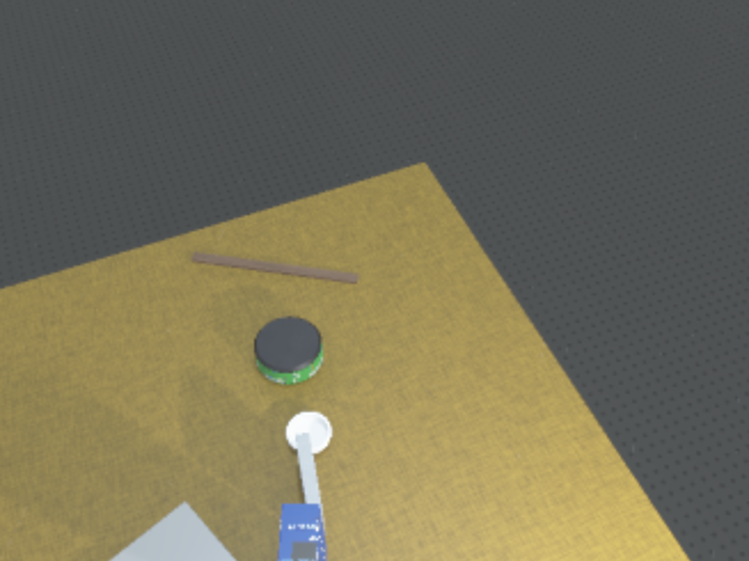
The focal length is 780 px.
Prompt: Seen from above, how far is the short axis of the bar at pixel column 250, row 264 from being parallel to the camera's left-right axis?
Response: 79°

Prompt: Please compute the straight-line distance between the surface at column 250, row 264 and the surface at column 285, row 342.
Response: 16.6 cm

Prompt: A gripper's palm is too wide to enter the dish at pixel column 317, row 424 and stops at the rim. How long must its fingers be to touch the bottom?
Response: 1.3 cm

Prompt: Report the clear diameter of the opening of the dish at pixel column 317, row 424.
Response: 4.6 cm

